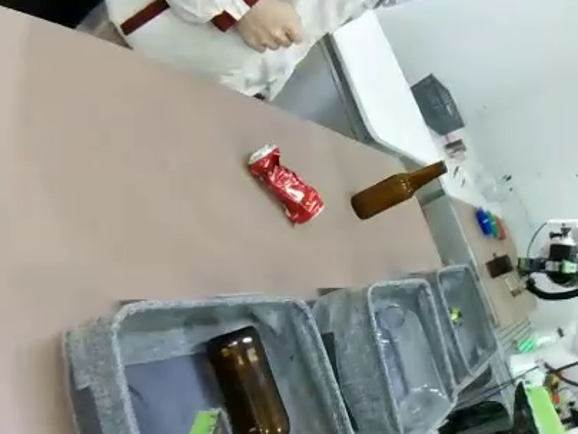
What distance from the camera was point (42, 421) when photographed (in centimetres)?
35.1

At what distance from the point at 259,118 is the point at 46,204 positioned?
17.76 inches

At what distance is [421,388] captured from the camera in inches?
32.62

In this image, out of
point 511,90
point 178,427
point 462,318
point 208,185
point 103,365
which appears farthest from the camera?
point 511,90

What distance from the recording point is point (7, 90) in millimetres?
454

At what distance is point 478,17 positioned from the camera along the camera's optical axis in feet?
8.487

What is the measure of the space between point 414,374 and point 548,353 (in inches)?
58.98

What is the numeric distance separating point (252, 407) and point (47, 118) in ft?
1.161

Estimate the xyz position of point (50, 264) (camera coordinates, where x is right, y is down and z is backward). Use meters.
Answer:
(-0.210, 0.037, -0.424)

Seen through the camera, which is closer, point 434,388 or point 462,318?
point 434,388

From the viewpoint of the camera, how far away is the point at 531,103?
139.09 inches

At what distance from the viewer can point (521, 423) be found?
120mm

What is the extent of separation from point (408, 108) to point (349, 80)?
51.5cm

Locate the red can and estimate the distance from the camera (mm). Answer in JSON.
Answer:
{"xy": [286, 185], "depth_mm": 750}

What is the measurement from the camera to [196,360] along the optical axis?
1.661ft

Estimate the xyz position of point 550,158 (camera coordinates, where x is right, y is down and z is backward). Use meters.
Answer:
(1.881, -0.466, -3.448)

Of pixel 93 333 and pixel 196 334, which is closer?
pixel 93 333

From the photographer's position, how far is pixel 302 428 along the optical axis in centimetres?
56.1
